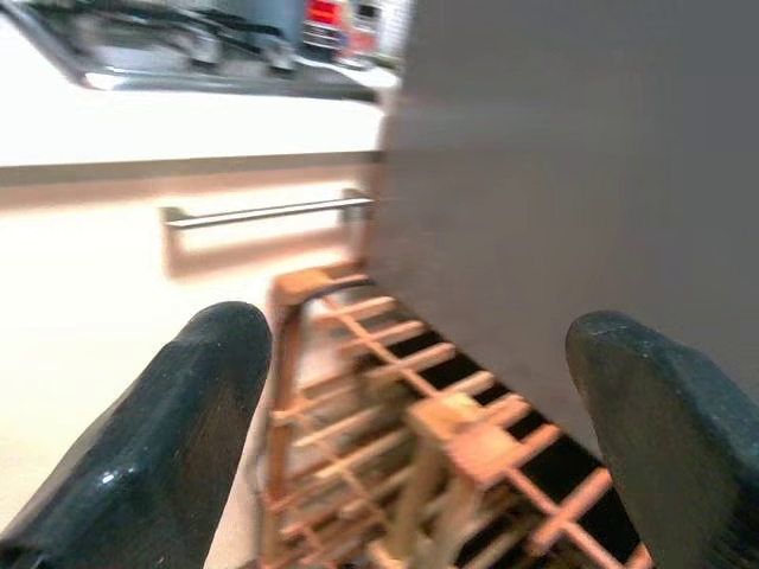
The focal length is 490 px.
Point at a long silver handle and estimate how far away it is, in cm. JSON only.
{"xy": [178, 218], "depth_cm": 39.0}
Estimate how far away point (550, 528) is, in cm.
30.9
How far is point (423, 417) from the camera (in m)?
0.368
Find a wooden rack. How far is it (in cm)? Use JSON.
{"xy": [463, 510], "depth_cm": 37.2}
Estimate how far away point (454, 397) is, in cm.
37.3
